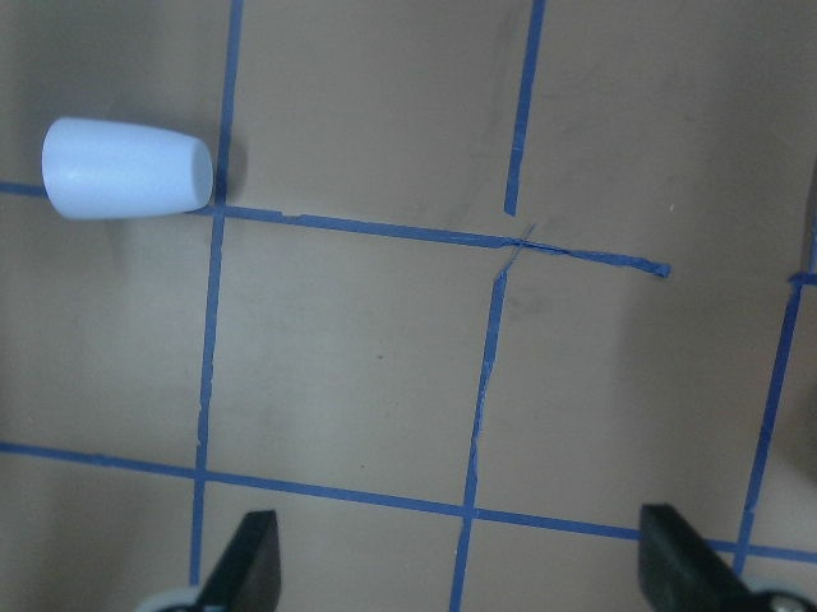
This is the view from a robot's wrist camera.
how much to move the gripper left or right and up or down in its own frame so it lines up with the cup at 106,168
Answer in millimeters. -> left: 241 millimeters, up: 128 millimeters
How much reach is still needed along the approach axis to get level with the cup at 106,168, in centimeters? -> 29.9 centimeters
